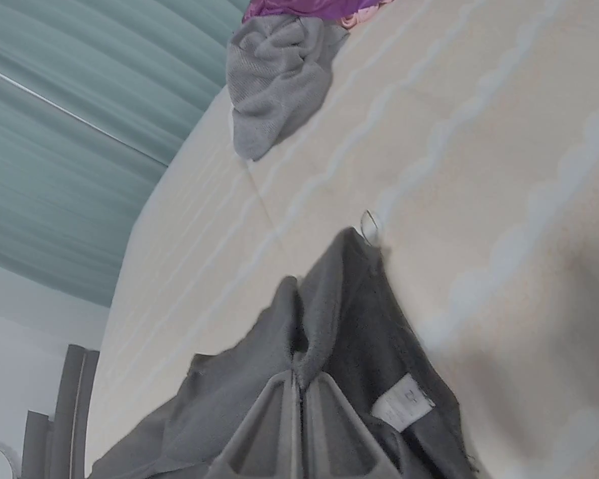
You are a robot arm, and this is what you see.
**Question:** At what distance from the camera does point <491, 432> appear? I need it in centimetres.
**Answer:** ~7.4 centimetres

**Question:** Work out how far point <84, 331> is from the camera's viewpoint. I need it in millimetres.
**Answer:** ~1805 millimetres

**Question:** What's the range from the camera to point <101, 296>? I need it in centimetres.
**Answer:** ~205.7 centimetres

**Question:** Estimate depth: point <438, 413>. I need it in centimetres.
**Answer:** ~9.3 centimetres

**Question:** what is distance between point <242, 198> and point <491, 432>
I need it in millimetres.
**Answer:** ~317 millimetres

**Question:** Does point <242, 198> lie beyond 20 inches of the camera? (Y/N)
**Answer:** N

